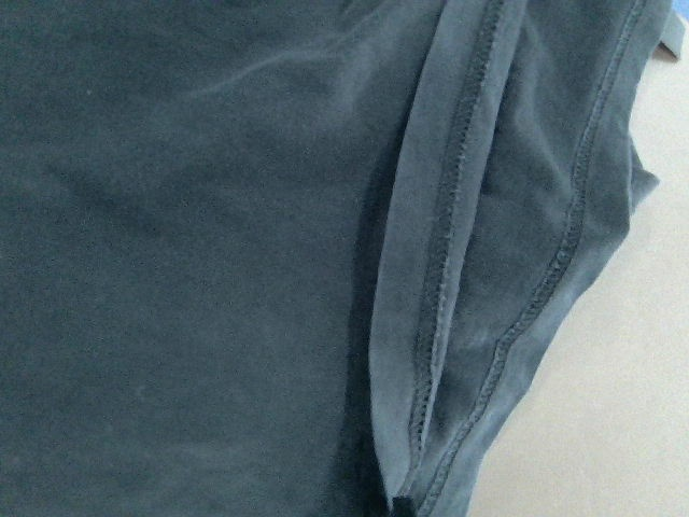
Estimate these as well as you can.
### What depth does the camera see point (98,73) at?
6in.

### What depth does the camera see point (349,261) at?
7in.

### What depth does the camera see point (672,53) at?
9in.

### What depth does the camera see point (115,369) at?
6in.

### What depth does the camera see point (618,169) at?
7in.

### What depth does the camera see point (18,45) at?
6in.

